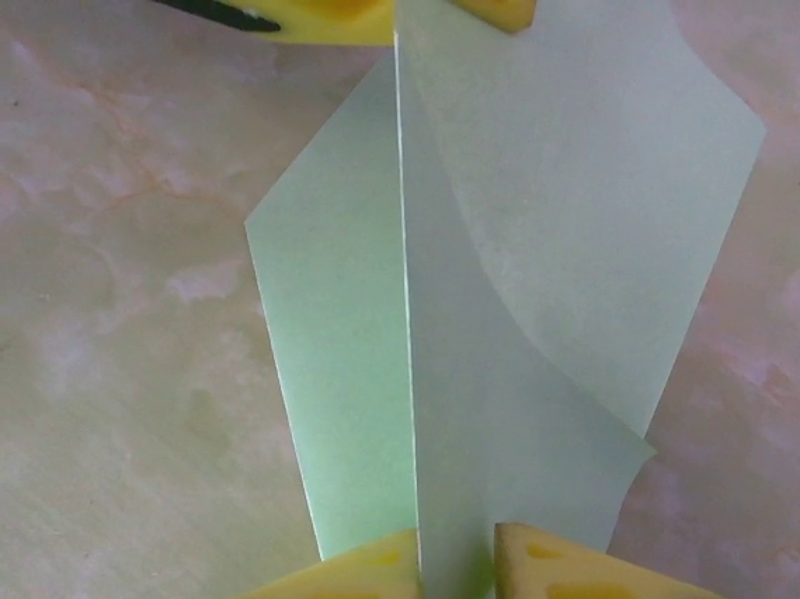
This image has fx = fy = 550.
**Question:** Robot: what's my move to the paper at (326, 230) in my own frame, on all axes?
**Answer:** Left 2.9 centimeters / up 4.4 centimeters / forward 4.7 centimeters

